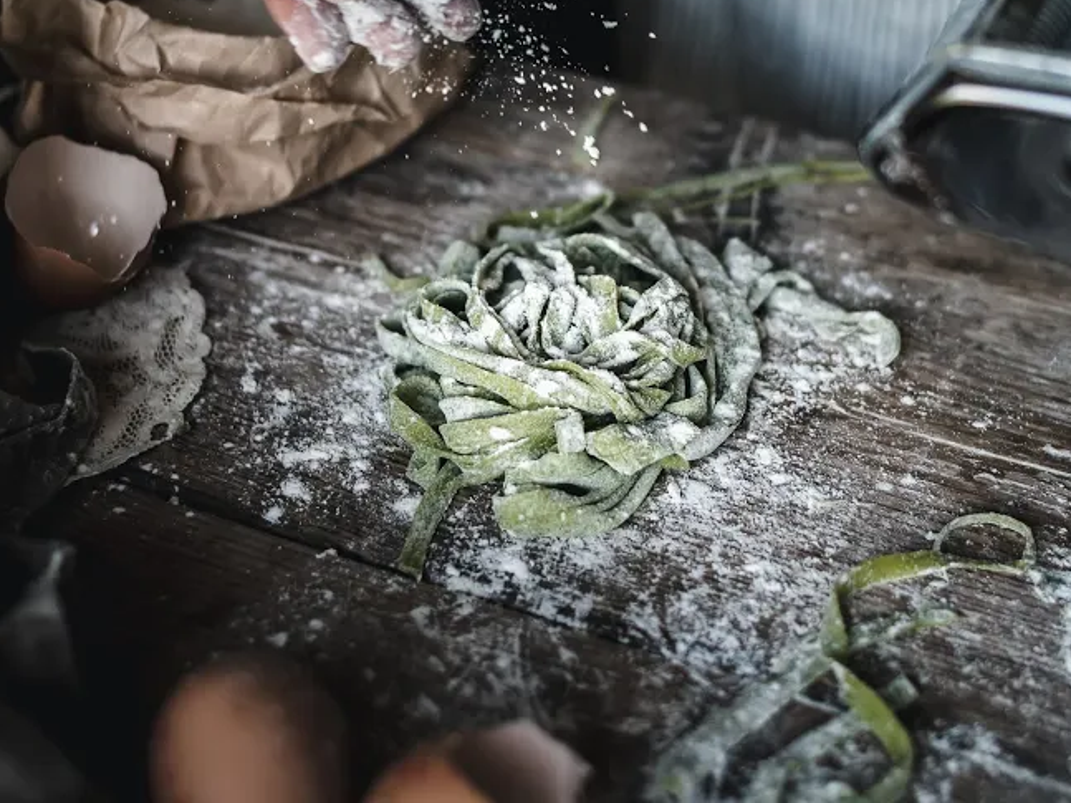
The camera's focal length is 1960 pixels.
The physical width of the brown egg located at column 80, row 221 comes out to 0.04 meters.
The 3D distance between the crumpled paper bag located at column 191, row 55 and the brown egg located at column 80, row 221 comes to 0.05 meters.
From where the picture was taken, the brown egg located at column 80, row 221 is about 0.53 meters away.
